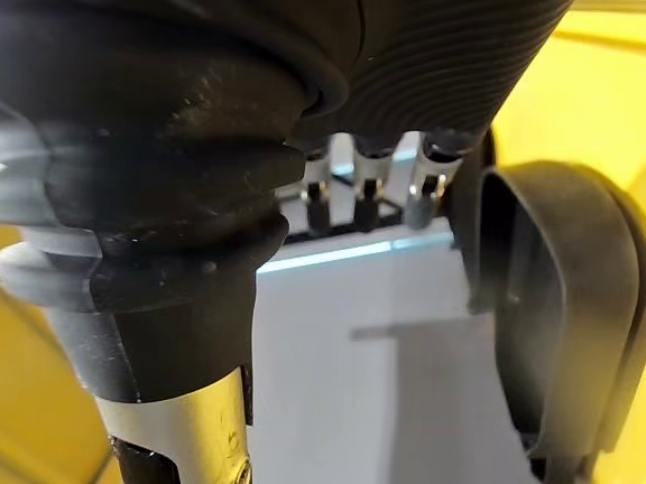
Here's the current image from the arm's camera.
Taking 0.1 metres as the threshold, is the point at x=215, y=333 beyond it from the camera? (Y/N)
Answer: N
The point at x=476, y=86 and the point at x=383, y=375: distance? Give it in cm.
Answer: 66.4 centimetres
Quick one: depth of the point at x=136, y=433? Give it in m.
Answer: 0.073 metres
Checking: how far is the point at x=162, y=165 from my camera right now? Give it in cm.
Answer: 5.0 centimetres
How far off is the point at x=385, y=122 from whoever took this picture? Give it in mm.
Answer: 90 millimetres
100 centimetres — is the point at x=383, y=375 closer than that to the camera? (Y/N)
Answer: Y
